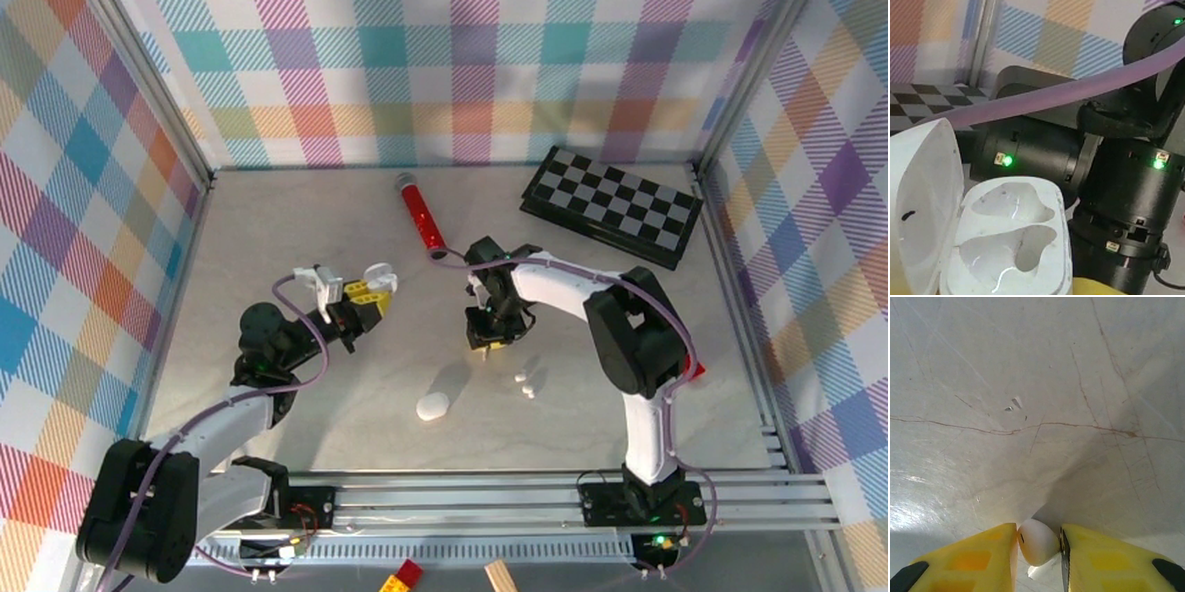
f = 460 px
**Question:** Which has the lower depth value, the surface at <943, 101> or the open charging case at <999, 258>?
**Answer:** The open charging case at <999, 258>.

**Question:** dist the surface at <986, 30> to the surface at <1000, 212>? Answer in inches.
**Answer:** Approx. 34.2in.

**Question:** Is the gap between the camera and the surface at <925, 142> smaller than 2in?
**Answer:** No.

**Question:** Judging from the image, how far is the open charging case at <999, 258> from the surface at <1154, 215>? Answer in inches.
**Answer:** Approx. 8.2in.

